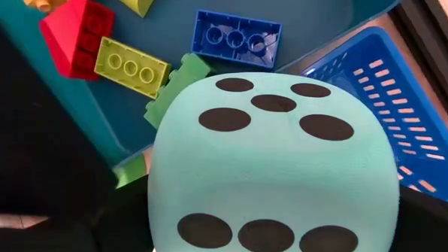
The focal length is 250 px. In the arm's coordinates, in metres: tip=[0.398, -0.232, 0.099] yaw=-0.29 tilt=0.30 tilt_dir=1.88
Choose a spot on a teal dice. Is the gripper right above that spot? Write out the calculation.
Teal dice: pixel (274, 183)
Where the gripper would land: (264, 177)
Offset right in the picture ≈ 0.006 m
Offset up in the picture ≈ 0.010 m (measured in the arm's xy plane; from this camera angle, the point appears below the landing spot)
Picture right, in the arm's axes = (cos(yaw), sin(yaw)) = (cos(-0.29), sin(-0.29)) = (0.958, -0.286)
Picture up, in the arm's axes = (-sin(yaw), cos(yaw)) = (0.286, 0.958)
Move = offset right × picture right + offset up × picture up = 0.006 × (0.958, -0.286) + 0.010 × (0.286, 0.958) = (0.009, 0.008) m
Target = tip + move = (0.398, -0.232) + (0.009, 0.008) = (0.407, -0.224) m
Length of the move = √(0.009² + 0.008²) = 0.012 m
Lined up (within 0.02 m)? 0.012 < 0.02, so yes
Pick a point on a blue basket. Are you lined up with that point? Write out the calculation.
Blue basket: pixel (364, 68)
Where the gripper would land: (264, 177)
Offset right in the picture ≈ 0.062 m
Offset up in the picture ≈ 0.058 m
Picture right, in the arm's axes = (cos(yaw), sin(yaw)) = (cos(-0.29), sin(-0.29)) = (0.958, -0.286)
Picture up, in the arm's axes = (-sin(yaw), cos(yaw)) = (0.286, 0.958)
Move = offset right × picture right + offset up × picture up = 0.062 × (0.958, -0.286) + 0.058 × (0.286, 0.958) = (0.076, 0.038) m
Target = tip + move = (0.398, -0.232) + (0.076, 0.038) = (0.474, -0.194) m
Length of the move = √(0.076² + 0.038²) = 0.085 m
Lined up (within 0.02 m)? 0.085 ≥ 0.02, so no
